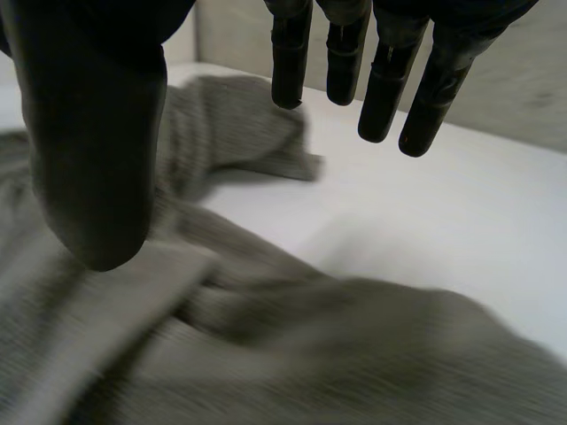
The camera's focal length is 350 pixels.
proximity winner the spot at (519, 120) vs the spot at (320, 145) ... The spot at (320, 145)
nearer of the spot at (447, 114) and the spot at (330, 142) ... The spot at (330, 142)
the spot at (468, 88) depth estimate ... 60.1 centimetres
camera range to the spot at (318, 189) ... 37.0 centimetres
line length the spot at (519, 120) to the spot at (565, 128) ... 6.3 centimetres
